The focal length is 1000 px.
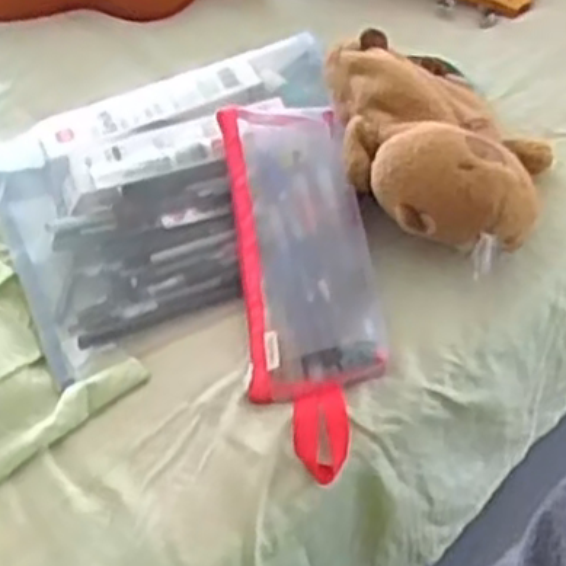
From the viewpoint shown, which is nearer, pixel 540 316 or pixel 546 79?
pixel 540 316

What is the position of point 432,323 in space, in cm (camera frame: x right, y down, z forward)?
(10.8, 2.8, 73.2)

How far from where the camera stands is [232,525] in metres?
0.657

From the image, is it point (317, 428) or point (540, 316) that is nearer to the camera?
point (317, 428)

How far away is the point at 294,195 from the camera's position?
0.754 meters

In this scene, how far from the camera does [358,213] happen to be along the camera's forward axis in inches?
30.16

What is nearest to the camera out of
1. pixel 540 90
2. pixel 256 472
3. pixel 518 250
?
pixel 256 472

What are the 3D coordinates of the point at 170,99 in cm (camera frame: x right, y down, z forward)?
(-9.4, -15.4, 83.7)

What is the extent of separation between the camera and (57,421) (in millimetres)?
673

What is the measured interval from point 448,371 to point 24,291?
31.6 cm

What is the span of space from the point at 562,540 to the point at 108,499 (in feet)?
1.229

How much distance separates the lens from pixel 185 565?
0.643 metres

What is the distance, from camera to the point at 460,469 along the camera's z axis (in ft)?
2.686

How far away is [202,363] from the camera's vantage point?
715 millimetres

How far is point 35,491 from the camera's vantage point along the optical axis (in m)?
0.660

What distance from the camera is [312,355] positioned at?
700mm

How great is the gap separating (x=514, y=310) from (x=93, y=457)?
0.318m

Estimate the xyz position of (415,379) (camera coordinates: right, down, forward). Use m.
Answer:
(0.093, 0.066, 0.715)

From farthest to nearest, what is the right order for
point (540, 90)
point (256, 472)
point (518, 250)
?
point (540, 90), point (518, 250), point (256, 472)

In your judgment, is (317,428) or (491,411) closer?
(317,428)

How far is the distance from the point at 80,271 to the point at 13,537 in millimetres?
207

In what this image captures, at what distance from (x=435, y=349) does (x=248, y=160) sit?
0.202m

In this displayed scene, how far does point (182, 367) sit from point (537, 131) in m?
0.367
